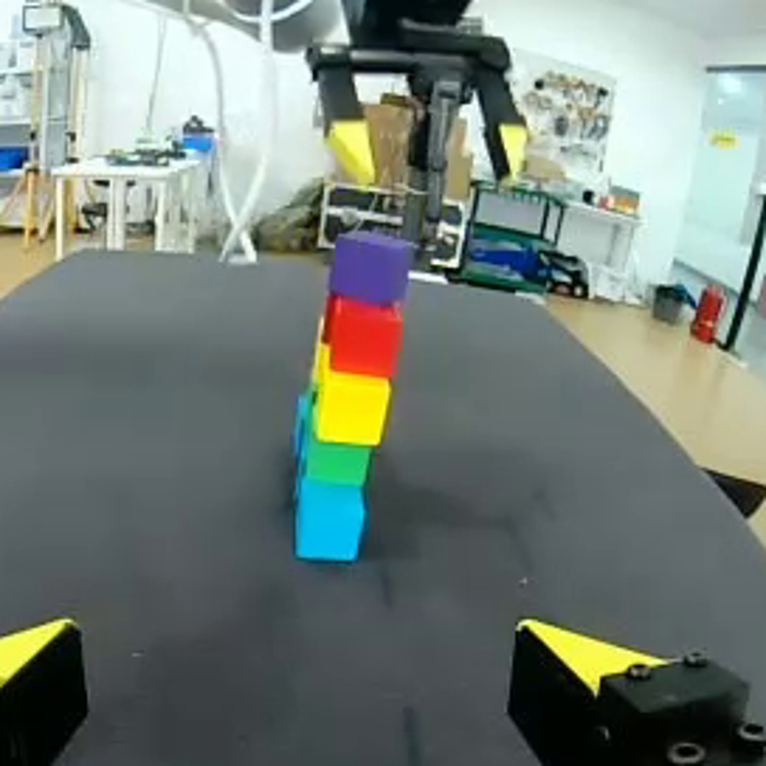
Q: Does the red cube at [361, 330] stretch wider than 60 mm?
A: nope
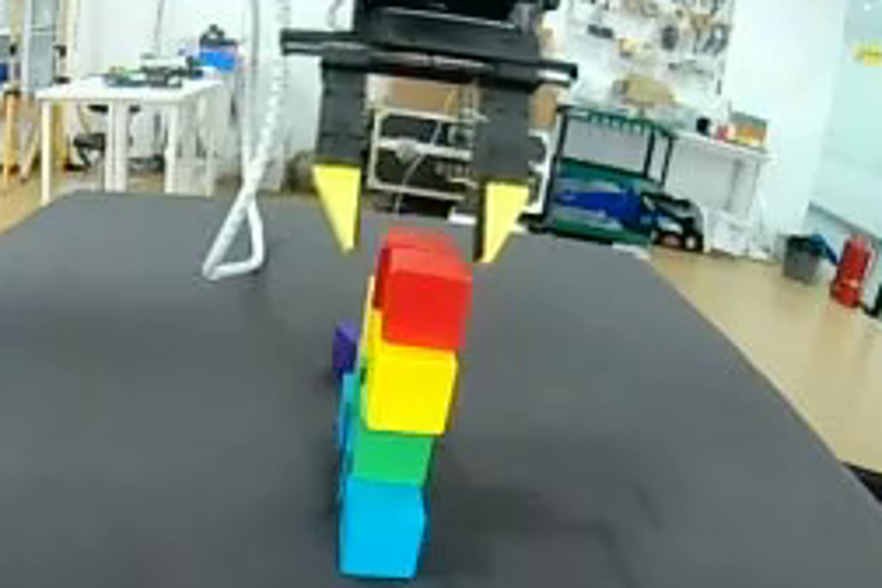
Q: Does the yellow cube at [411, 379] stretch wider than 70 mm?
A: nope
